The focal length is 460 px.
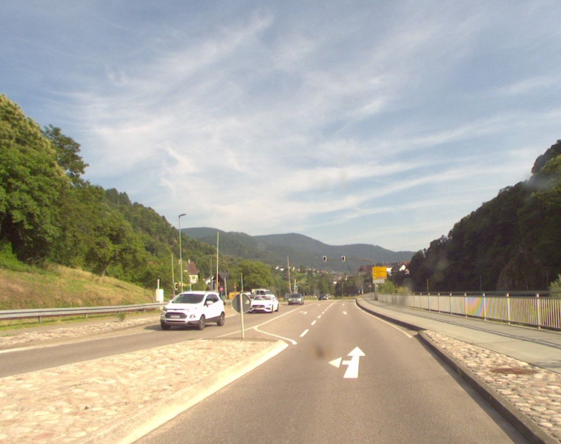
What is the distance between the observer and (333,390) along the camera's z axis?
261 inches

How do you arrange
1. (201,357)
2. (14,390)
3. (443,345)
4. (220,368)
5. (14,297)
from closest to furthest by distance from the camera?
(14,390) → (220,368) → (201,357) → (443,345) → (14,297)

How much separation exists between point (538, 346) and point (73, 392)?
31.5 ft

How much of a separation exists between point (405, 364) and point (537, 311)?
24.4ft

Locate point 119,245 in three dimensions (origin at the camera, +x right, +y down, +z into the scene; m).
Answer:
(-19.37, 3.15, 57.84)

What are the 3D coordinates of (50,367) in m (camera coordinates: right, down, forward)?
(-4.12, 2.61, 8.30)

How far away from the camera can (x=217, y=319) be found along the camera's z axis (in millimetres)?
21052

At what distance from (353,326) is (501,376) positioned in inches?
522

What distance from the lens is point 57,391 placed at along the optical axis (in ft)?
19.7

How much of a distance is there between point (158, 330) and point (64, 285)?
27.8 meters

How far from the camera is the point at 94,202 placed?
56433 millimetres

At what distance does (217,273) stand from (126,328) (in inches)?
2244

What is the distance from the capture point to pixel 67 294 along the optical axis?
135ft

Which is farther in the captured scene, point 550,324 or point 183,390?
point 550,324

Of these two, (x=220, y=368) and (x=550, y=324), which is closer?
(x=220, y=368)

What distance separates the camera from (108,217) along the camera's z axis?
2332 inches

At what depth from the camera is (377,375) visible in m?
7.97

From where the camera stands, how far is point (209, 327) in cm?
1988

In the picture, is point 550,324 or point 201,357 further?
point 550,324

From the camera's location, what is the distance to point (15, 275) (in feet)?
127

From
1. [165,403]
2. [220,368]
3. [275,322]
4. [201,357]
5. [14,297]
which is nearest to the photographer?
[165,403]

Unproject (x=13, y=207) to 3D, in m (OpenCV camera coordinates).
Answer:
(-24.08, -0.95, 44.33)

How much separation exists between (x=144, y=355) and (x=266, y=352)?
2.76m
